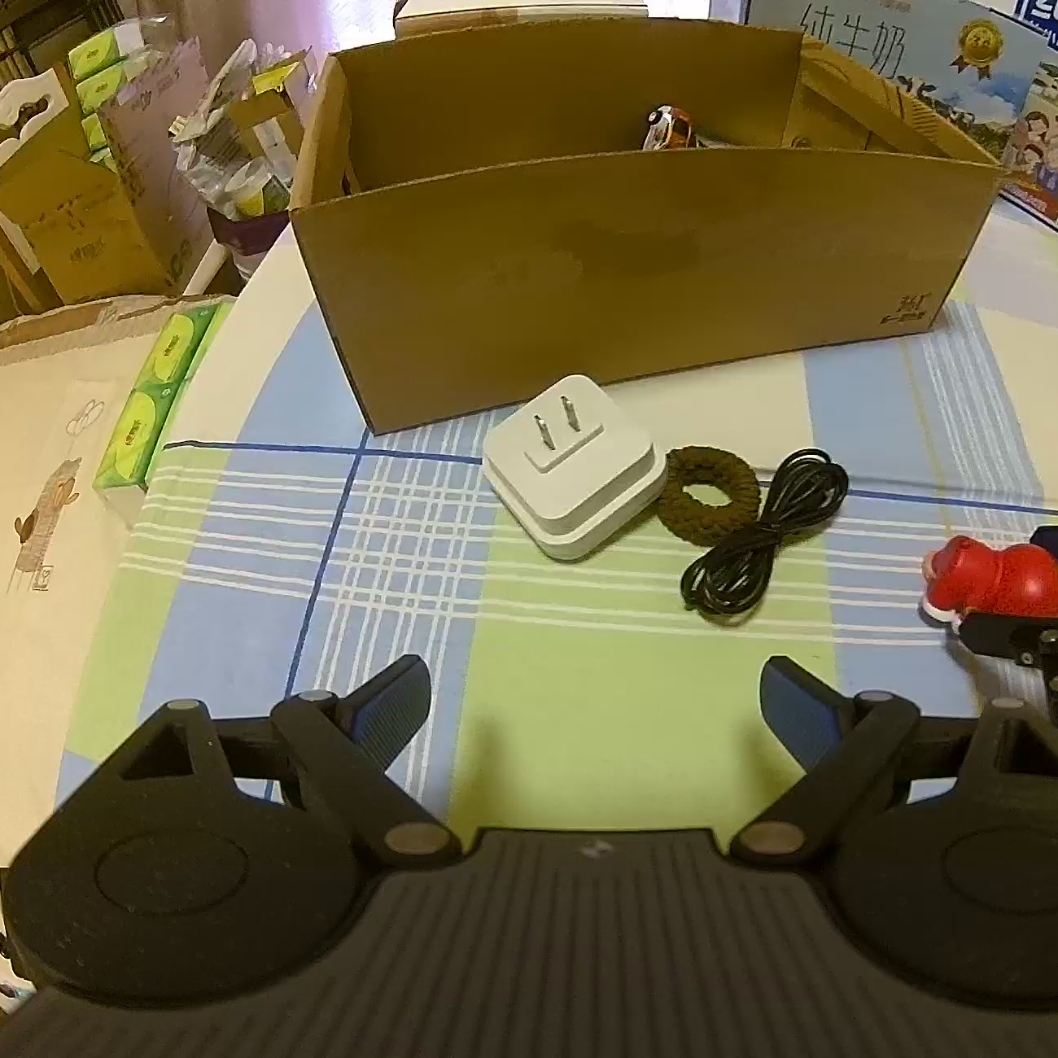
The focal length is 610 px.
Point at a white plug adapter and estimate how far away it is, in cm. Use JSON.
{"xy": [570, 465], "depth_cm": 23.6}
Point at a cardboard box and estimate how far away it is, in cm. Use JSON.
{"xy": [488, 233], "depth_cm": 19.9}
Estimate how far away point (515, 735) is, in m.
0.214
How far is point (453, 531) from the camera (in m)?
0.256
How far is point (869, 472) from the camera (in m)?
0.281
